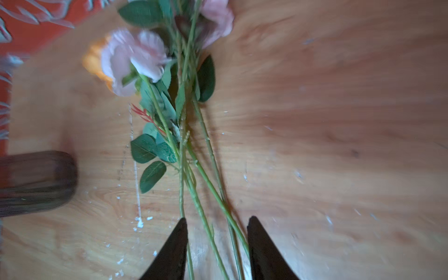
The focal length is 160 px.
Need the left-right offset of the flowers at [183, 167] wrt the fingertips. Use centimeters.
3.7 cm to the left

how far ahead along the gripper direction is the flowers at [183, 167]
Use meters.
0.081 m

